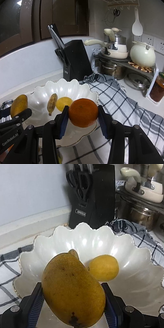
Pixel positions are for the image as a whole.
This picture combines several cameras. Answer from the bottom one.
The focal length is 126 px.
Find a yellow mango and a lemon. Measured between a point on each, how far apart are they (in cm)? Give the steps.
Yellow mango: at (72, 290), depth ≈ 9.1 cm
Lemon: at (104, 267), depth ≈ 23.2 cm
Gap in the image plane ≈ 6.1 cm
Depth gap = 23.2 − 9.1 = 14.1 cm
Total distance = √(gap in the image plane² + depth gap²) = √(6.1² + 14.1²) = 15.4 cm
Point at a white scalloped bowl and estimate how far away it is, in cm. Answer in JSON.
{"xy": [141, 284], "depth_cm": 24.1}
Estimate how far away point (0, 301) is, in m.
0.209
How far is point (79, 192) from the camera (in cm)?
33.1
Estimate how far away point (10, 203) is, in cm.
29.2
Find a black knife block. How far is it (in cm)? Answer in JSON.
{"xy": [92, 196], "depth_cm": 31.9}
